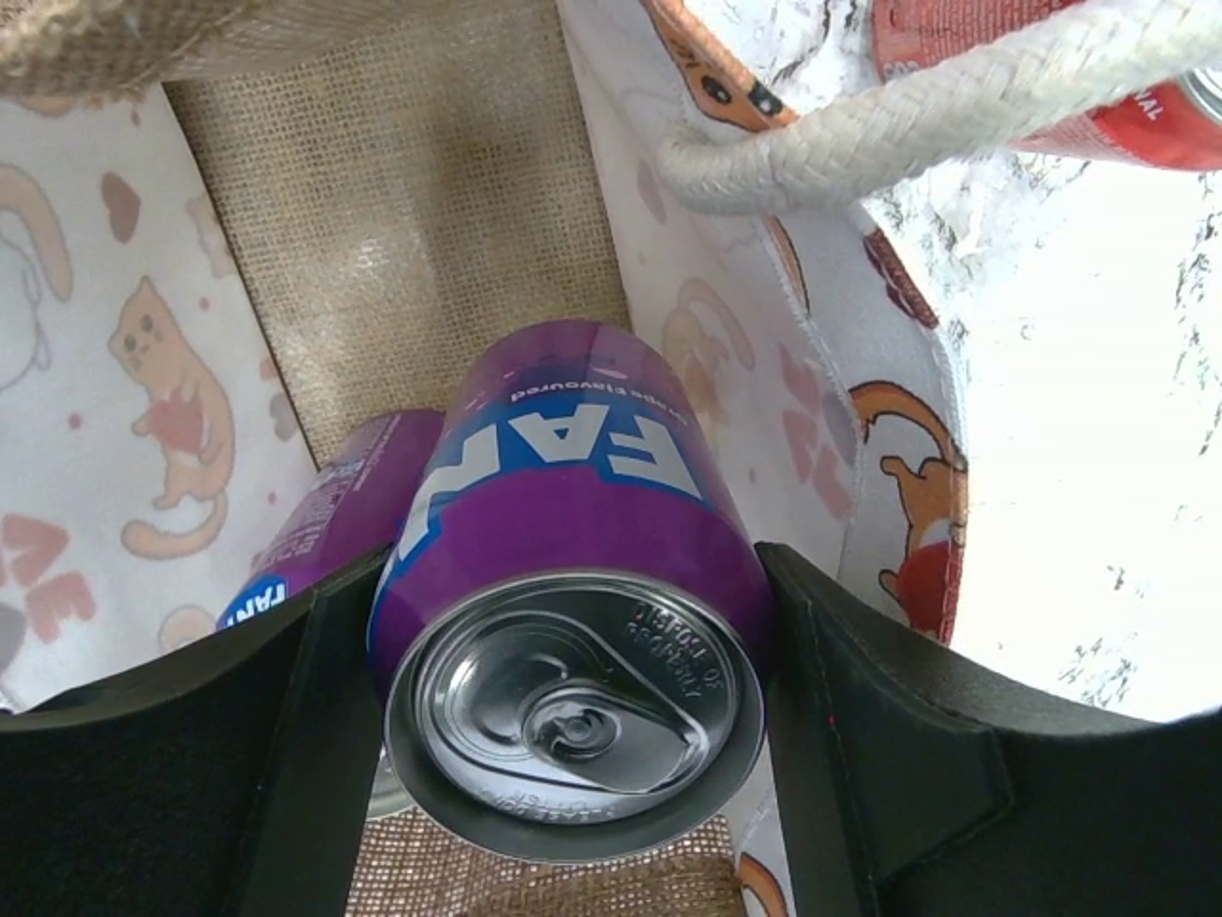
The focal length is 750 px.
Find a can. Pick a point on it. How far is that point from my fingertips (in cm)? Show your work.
Where the fingertips would meet: at (581, 561), depth ≈ 14.9 cm
Can: at (569, 625), depth ≈ 10.1 cm
Forward = object depth − fingertip depth = 10.1 − 14.9 = -4.8 cm
Right of the fingertips ≈ 0.1 cm
Down from the fingertips ≈ 0.3 cm
Distance = √(forward² + right² + down²) = √((-4.8)² + 0.1² + 0.3²) = 4.8 cm
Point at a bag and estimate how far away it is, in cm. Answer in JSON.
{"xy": [409, 201], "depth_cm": 22.2}
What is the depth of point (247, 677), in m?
0.09
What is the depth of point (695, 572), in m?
0.10
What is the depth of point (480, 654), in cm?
10.3
